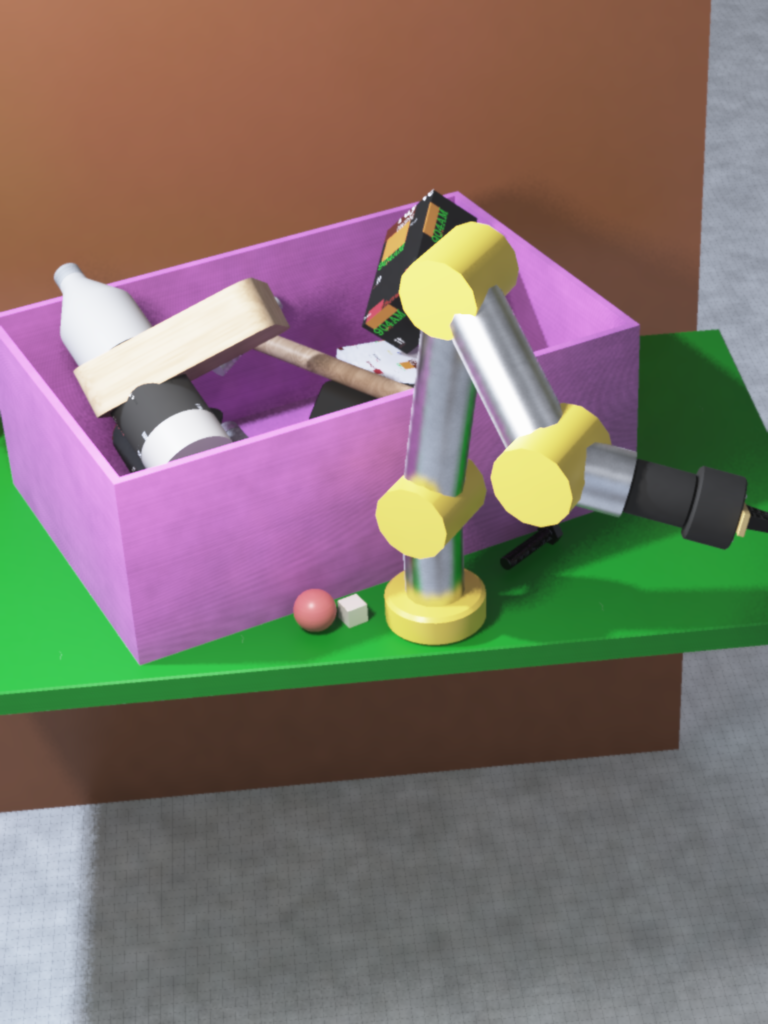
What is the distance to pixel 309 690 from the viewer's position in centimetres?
309.0

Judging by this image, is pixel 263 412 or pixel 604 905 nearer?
pixel 263 412

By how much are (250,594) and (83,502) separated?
0.20 m

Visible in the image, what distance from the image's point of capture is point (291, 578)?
2.12m

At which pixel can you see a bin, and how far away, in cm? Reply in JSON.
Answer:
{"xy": [185, 344], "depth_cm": 206.6}

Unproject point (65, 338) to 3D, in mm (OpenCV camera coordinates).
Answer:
(-336, -183, 2155)

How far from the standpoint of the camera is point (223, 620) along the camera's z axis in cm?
210.9

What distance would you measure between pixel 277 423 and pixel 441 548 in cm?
50.7

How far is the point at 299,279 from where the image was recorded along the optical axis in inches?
95.44

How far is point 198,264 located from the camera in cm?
235.0

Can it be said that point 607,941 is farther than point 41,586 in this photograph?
Yes

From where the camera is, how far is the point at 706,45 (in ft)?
8.46

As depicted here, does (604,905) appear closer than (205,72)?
No

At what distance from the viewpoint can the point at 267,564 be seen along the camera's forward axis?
210.0 cm

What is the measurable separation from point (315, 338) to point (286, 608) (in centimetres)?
45.8

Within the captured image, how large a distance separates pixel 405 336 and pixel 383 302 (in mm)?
49

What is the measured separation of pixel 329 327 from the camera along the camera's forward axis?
8.129 ft

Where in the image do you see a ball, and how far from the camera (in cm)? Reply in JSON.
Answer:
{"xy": [314, 610], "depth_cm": 209.1}

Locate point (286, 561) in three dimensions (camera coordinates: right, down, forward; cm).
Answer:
(-10.1, 5.1, 211.0)
